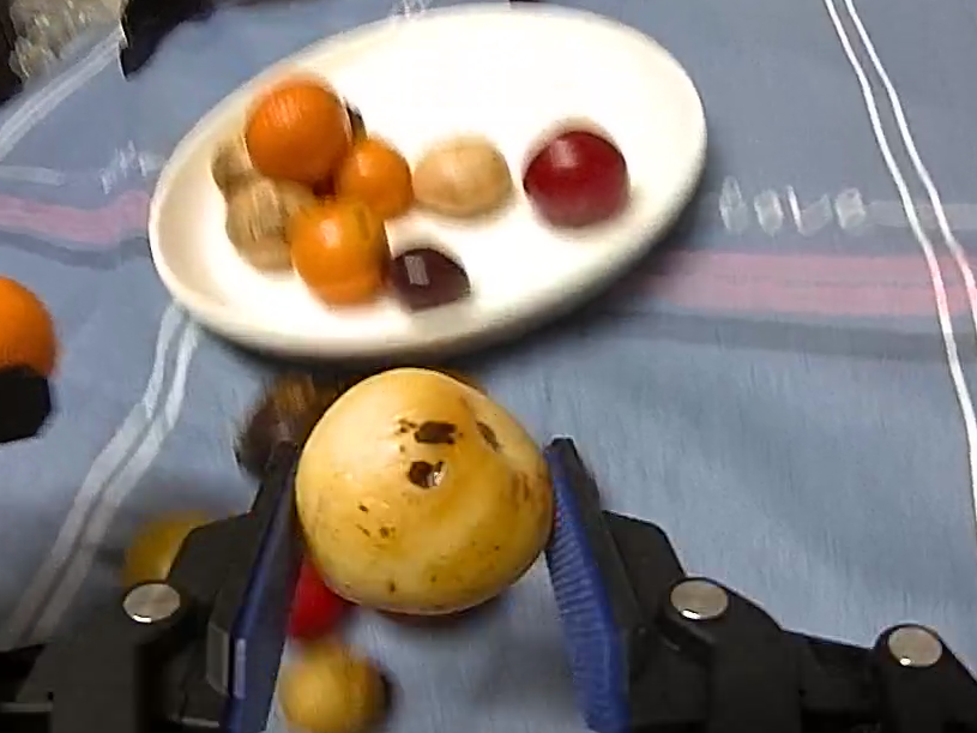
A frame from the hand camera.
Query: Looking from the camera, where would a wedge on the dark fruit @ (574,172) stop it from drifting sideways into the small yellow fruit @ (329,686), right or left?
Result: left
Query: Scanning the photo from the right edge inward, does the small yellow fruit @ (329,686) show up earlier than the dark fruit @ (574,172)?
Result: no
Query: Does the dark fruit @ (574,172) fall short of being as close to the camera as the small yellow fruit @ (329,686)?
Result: yes
